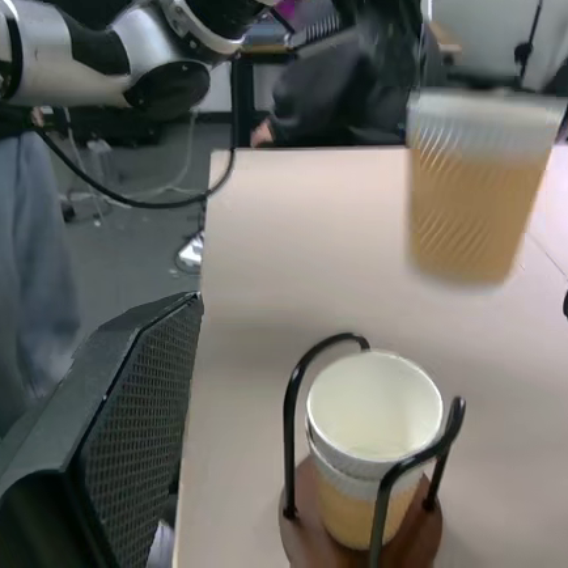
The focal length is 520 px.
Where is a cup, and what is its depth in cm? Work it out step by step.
Position in the image: (480, 145)
Endpoints: (412, 180), (535, 192)
Apparent size = √((535 − 412)² + (192 − 180)²) = 124 px
Actual size ≈ 5.7 cm
Distance from the camera = focal length × actual size / apparent size = 520 × 5.7 / 124 = 23.9 cm
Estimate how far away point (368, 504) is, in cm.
25.8
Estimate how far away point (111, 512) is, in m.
0.06
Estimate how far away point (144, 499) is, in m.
0.07
